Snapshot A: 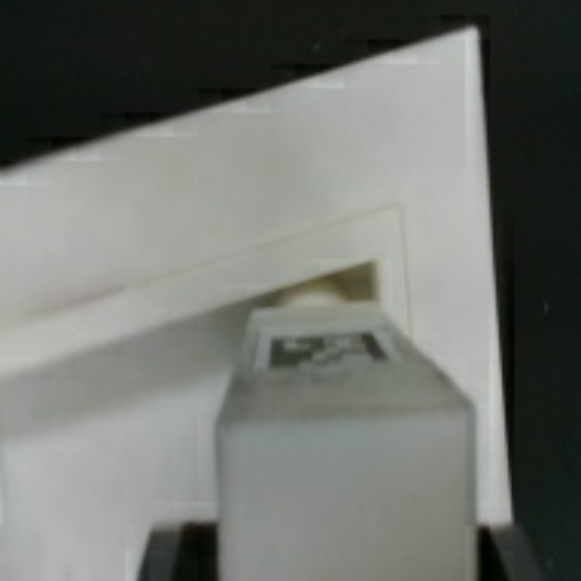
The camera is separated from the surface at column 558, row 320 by 14.8 centimetres.
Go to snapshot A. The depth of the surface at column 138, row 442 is 15.3 centimetres.
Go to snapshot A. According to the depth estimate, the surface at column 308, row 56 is 14.4 centimetres from the camera.
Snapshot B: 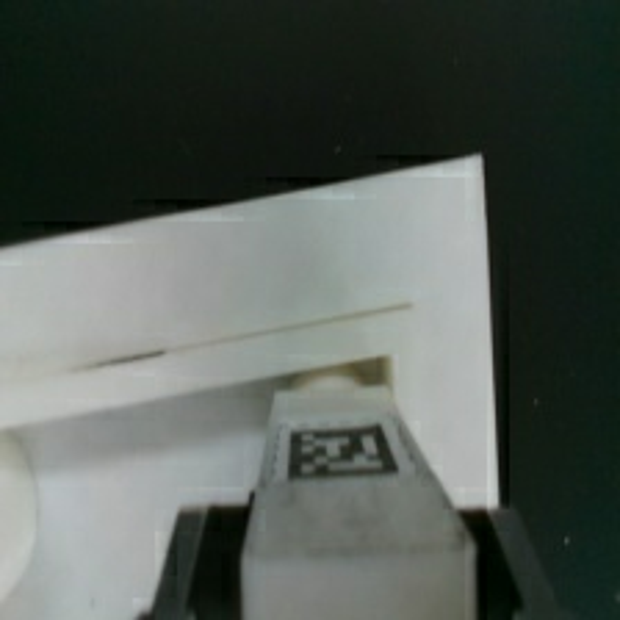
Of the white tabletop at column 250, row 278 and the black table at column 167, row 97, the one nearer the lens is the white tabletop.
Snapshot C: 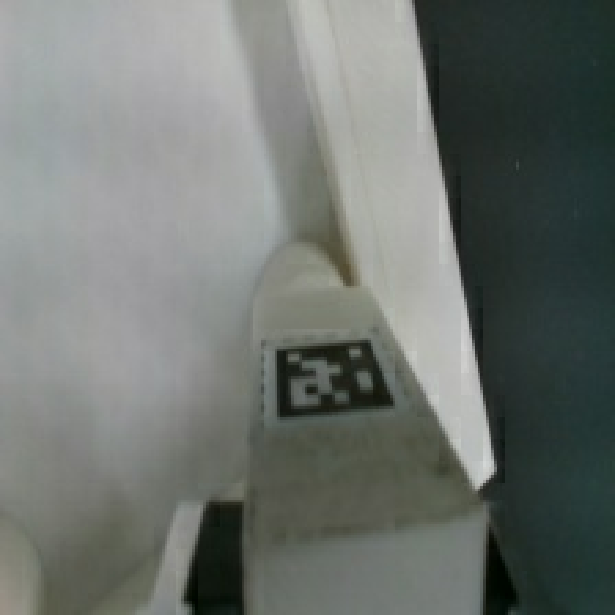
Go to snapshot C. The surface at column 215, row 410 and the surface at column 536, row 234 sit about 12.3 centimetres from each other.
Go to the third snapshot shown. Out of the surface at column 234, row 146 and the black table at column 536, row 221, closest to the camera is the surface at column 234, row 146.
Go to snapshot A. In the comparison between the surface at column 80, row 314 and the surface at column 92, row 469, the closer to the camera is the surface at column 80, row 314.
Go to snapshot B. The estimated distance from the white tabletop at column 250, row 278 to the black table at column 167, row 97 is 5.4 centimetres.
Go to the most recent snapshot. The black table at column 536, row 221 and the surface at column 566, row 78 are 3.0 centimetres apart.
